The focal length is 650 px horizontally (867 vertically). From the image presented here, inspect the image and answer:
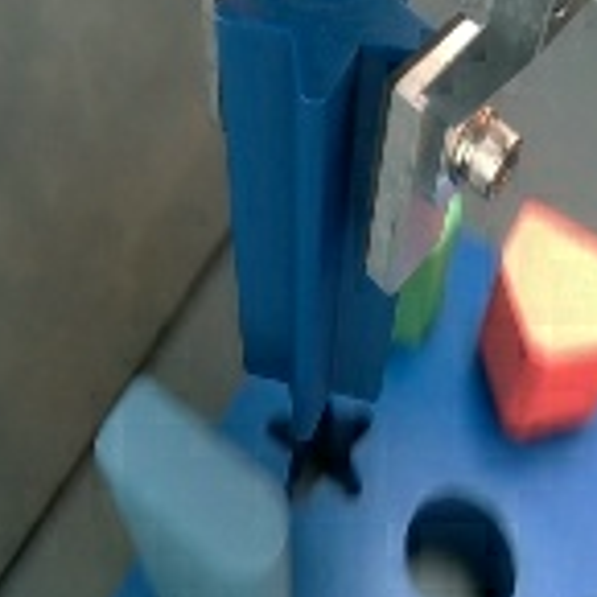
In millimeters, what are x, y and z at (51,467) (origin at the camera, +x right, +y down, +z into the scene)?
(-122, 63, 315)

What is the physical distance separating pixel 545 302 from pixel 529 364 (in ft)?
0.06

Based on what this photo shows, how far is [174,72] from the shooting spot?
1.215ft

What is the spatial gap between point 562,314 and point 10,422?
0.25m

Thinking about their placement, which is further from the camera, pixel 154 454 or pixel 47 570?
pixel 47 570

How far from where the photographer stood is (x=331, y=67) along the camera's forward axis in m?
0.12

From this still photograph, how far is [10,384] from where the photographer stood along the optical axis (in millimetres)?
303

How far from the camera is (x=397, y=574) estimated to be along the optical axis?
0.828ft

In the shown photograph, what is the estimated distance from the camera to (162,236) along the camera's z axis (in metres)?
0.36

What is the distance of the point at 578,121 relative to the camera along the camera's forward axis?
44.3cm

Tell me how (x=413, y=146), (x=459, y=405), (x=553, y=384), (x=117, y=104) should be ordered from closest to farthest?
(x=413, y=146) < (x=553, y=384) < (x=459, y=405) < (x=117, y=104)

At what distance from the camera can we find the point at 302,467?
0.29 meters

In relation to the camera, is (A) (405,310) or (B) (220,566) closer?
(B) (220,566)

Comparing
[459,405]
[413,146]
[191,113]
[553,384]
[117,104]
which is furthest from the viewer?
[191,113]

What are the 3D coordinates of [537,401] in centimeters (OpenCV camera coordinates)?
(9.3, 3.0, 25.6)

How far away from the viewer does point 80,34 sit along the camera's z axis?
0.33 m

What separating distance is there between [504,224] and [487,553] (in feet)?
0.58

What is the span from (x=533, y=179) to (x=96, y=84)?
0.27 metres

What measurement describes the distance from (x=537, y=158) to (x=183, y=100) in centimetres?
23.0

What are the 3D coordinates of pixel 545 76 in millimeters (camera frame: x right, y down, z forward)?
(176, -119, 465)

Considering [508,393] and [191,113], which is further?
[191,113]

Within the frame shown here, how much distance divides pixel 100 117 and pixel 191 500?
0.23 meters

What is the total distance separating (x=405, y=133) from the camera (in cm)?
10.7
